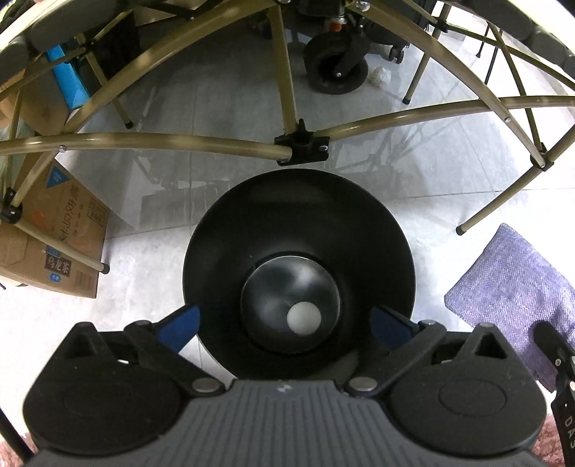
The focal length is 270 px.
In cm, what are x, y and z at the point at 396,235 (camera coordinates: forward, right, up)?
(25.1, 10.9, 0.5)

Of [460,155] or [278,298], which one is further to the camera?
[460,155]

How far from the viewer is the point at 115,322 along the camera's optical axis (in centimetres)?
46.1

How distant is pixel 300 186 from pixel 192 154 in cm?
41.6

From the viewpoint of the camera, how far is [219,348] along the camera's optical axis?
23.3cm

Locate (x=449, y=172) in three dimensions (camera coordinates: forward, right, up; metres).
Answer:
(0.599, 0.430, 0.181)

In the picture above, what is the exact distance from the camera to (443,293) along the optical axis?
0.499m

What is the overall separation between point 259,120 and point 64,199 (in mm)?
490

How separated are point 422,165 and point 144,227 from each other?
68.2 cm

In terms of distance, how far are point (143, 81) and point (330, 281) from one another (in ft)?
2.829

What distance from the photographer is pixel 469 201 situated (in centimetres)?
57.4

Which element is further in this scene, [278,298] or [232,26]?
[232,26]

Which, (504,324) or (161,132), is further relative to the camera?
(161,132)

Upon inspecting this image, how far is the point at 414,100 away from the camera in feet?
2.245

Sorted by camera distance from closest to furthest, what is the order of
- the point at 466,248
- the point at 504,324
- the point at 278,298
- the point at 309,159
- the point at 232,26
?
1. the point at 504,324
2. the point at 309,159
3. the point at 278,298
4. the point at 466,248
5. the point at 232,26

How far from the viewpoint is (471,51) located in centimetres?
88.6

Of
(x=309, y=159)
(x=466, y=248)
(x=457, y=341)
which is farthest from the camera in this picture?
(x=466, y=248)

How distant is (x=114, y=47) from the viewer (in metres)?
0.402

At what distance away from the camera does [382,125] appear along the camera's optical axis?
215 millimetres

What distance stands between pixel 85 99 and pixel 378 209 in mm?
997

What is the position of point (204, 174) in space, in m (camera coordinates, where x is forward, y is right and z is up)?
(0.574, -0.184, 0.149)

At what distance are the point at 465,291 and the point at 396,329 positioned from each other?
4.89 inches

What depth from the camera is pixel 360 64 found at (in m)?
0.560
